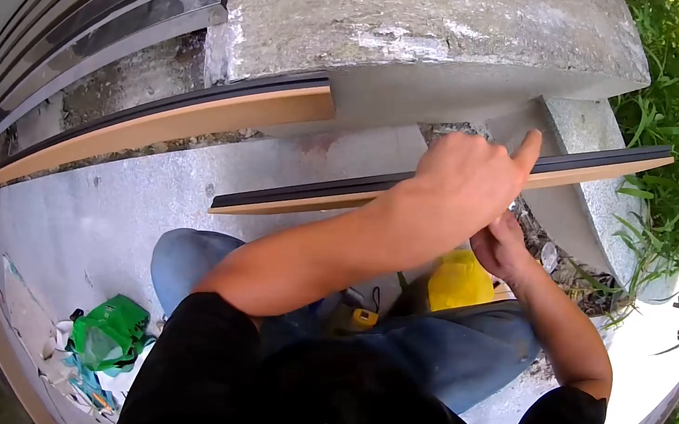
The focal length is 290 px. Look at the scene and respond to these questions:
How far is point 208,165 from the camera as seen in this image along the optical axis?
74.0cm

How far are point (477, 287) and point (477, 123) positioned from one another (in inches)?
18.03

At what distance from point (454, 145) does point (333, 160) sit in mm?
519

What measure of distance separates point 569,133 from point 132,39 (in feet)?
2.554

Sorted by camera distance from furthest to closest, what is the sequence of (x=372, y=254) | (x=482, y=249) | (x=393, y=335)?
(x=393, y=335)
(x=482, y=249)
(x=372, y=254)

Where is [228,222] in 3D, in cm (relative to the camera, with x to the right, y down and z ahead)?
(-31.3, 3.3, 77.7)

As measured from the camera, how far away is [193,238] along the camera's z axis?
0.367 metres

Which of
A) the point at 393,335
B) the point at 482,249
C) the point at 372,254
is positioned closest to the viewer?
the point at 372,254

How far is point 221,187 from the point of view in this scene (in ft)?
2.437

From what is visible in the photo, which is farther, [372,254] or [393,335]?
[393,335]

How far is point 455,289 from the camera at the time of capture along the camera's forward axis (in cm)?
67.4

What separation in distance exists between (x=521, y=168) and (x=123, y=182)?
3.398 ft

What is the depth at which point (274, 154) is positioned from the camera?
70.9 cm

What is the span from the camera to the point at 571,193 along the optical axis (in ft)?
3.246

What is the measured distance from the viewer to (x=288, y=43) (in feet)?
0.794

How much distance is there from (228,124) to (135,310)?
2.438 ft

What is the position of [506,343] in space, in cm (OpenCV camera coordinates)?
(26.1, 21.4, 36.7)

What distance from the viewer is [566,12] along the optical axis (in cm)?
22.0

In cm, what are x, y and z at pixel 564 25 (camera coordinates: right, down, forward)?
(29.0, -23.2, 22.4)

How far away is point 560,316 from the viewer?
293 mm

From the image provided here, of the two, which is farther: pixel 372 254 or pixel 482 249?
pixel 482 249

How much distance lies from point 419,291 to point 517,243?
1.476 ft
